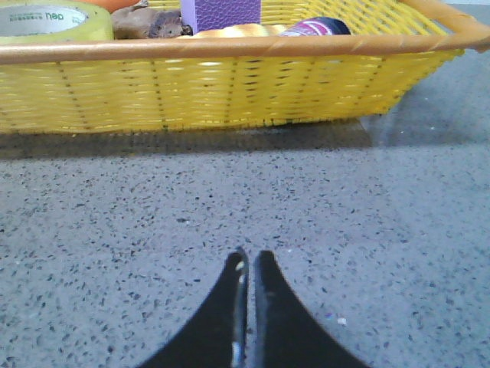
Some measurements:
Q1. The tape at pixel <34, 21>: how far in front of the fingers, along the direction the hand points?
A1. ~22.1 cm

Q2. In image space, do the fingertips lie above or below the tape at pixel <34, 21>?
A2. below

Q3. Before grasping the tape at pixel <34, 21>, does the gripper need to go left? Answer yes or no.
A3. yes

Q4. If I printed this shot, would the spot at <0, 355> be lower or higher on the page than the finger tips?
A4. lower

